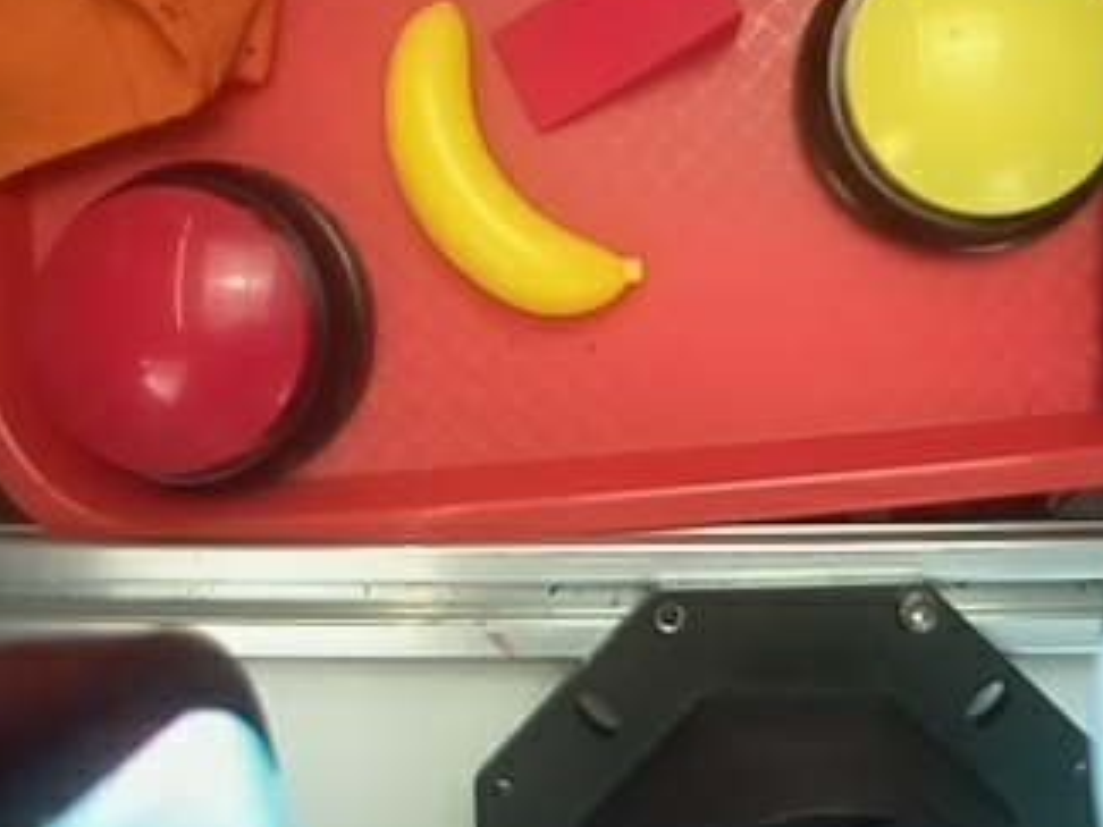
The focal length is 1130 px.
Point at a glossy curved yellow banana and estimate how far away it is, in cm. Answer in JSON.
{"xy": [485, 168], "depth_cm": 28.8}
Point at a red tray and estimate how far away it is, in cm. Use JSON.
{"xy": [689, 393], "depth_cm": 30.8}
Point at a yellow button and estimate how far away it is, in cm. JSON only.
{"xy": [982, 76], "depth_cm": 27.9}
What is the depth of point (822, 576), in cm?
29.0
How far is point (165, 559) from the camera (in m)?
0.29
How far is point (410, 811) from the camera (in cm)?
29.4
